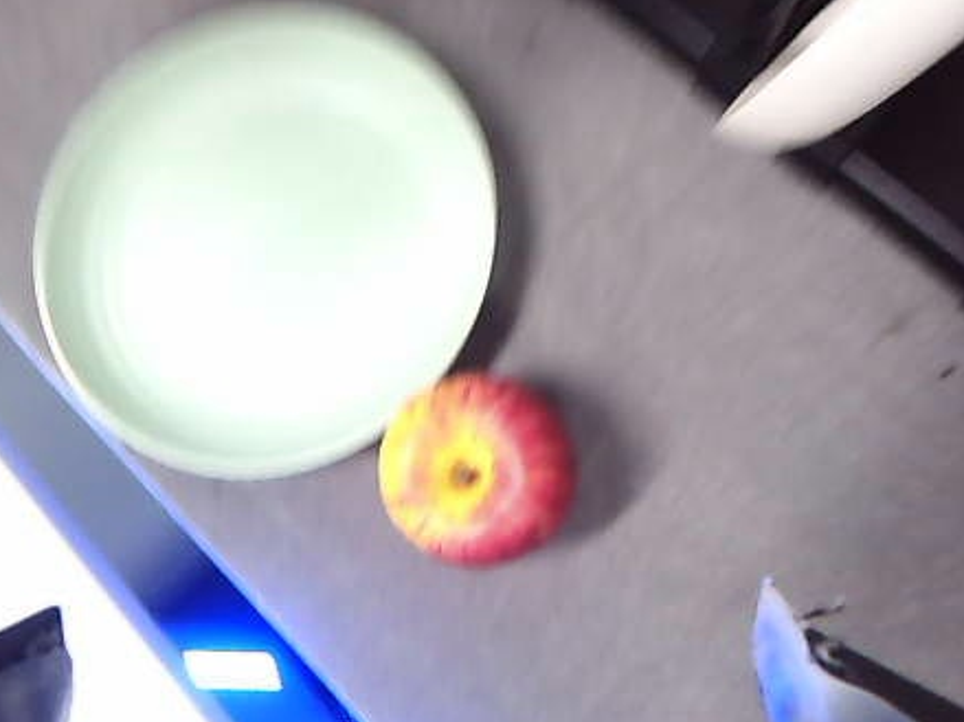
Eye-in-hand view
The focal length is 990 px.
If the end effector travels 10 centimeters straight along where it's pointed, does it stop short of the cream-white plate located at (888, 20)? Yes.
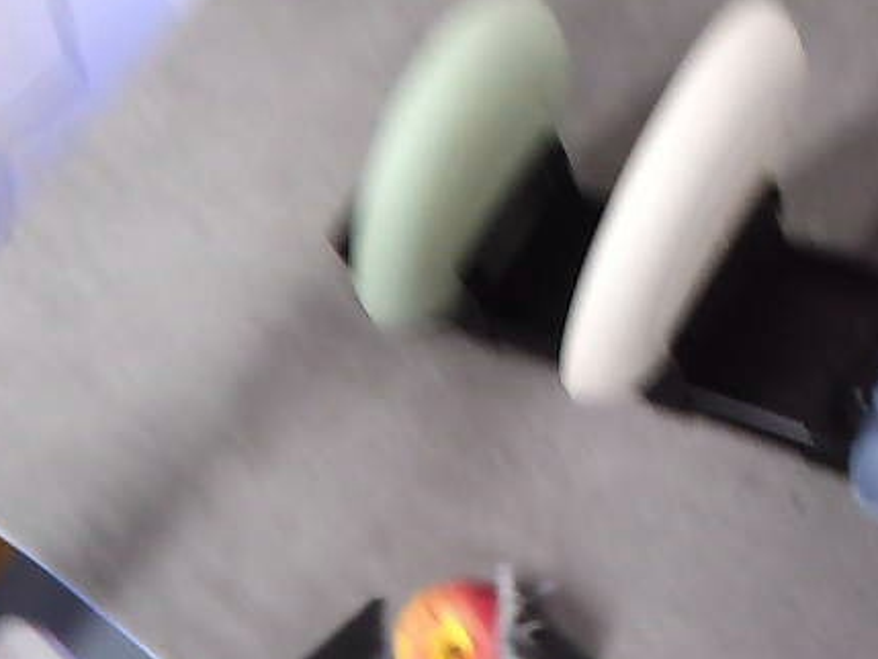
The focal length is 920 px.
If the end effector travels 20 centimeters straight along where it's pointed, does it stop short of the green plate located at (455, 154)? Yes.
